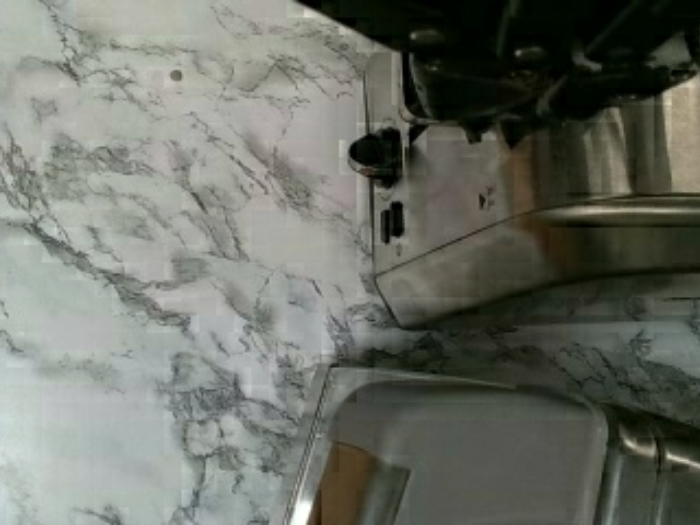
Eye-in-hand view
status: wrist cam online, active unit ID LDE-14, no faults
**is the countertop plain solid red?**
No, it's a white and grey marble pattern with dark veins.

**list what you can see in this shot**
A marble-patterned surface, a silver appliance with a dark knob or lever, a shiny metal tray or basin-like object, and dark gripper parts at the top.

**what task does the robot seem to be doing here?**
Unclear, maybe working with a metal appliance

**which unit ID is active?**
LDE-14

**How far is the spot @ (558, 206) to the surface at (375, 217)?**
roughly 13.5 cm

